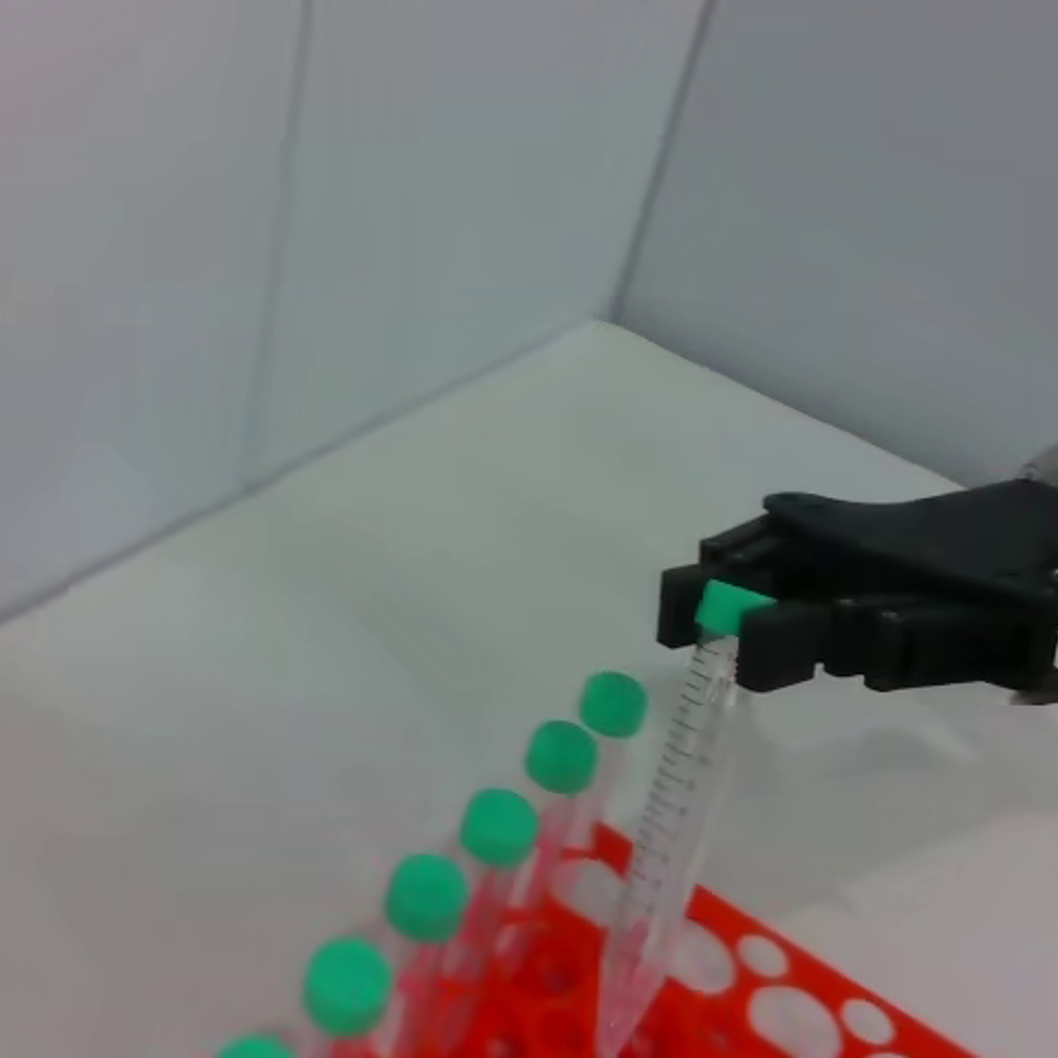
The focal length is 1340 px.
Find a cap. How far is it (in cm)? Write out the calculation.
Position in the image: (501, 821)
Edge pixels: (499, 787), (499, 867)
Size in the image = 867 - 787 = 80 px
Actual size: about 2.2 cm
Depth = focal length * actual size / size in the image = 1340 * 2.2 / 80 = 36.9 cm
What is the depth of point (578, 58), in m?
0.743
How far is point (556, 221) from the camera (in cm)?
81.8
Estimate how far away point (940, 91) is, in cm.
78.4
